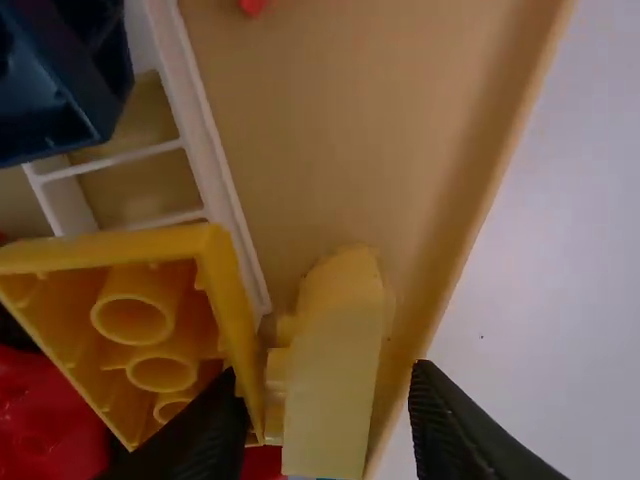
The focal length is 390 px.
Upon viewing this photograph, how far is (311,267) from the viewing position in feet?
0.35

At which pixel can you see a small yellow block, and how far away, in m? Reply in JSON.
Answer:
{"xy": [335, 400], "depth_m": 0.084}

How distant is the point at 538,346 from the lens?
0.394 ft

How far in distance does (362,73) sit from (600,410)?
0.428 feet

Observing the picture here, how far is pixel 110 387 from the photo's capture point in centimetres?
8.4

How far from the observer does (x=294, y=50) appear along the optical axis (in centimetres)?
9.1

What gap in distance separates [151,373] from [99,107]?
5.3 cm

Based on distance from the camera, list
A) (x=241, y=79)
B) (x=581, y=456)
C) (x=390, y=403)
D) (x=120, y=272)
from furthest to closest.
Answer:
(x=581, y=456) → (x=390, y=403) → (x=241, y=79) → (x=120, y=272)

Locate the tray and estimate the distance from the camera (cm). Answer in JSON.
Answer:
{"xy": [380, 101], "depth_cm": 9.4}

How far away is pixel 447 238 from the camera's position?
104 mm

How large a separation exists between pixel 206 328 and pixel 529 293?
0.09 metres

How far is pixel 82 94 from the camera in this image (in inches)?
2.45

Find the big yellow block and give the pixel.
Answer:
(237, 301)

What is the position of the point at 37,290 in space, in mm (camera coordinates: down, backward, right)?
(8, -69, -52)

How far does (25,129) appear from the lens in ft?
0.21

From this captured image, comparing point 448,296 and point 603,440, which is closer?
point 448,296

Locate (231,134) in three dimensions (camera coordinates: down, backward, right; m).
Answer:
(-0.027, -0.097, -0.024)

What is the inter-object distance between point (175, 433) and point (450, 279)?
0.239 feet

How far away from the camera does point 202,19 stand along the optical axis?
89mm

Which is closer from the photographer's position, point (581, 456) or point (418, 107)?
point (418, 107)
